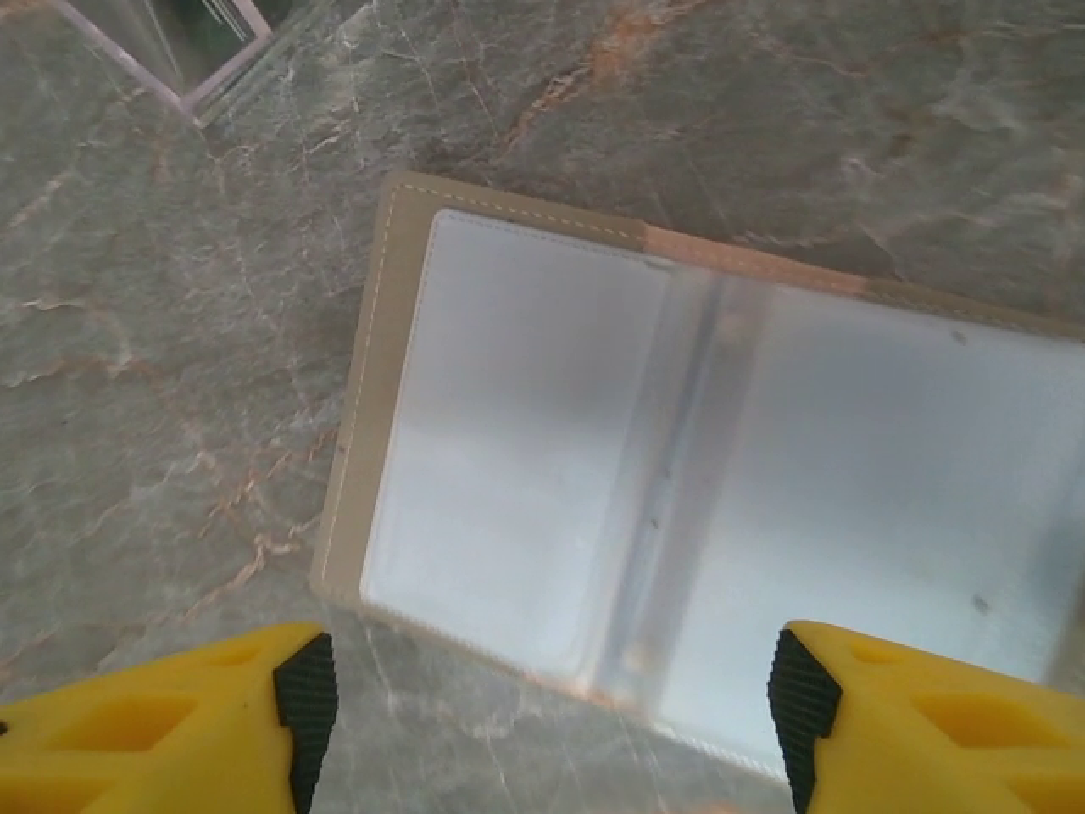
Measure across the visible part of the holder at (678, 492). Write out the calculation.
True size ≈ 10.1 cm
Edge pixels: (662, 732), (772, 256)
Apparent size = √((772 - 662)² + (732 - 256)²) = 489 px
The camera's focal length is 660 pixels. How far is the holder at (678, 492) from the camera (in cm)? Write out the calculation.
Depth = focal length · true size / apparent size = 660 · 10.1 / 489 = 13.6 cm
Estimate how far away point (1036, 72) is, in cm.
11.3
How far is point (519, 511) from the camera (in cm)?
14.3
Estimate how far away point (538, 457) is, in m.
0.140
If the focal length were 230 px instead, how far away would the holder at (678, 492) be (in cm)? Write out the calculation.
Depth = focal length · true size / apparent size = 230 · 10.1 / 489 = 4.8 cm
